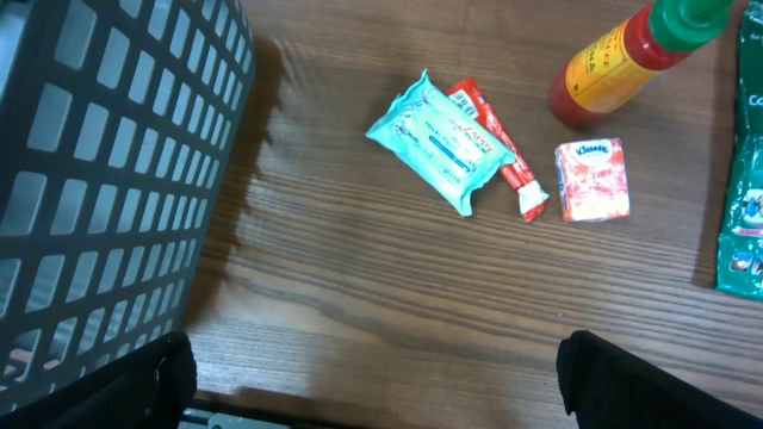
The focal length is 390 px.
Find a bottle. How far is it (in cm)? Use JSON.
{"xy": [674, 25], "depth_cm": 23.4}
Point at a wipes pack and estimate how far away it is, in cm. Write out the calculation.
Position in the image: (425, 130)
Edge pixels: (394, 101), (485, 181)
Apparent span = √((485 − 394)² + (181 − 101)²) = 121 px
True span ≈ 11.5 cm
Distance from the camera = focal length × true span / apparent span = 390 × 11.5 / 121 = 37.1 cm
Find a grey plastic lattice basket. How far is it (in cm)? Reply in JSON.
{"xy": [128, 70], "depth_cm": 19.0}
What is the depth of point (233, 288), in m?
0.385
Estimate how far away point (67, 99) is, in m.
0.160
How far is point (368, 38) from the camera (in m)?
0.394
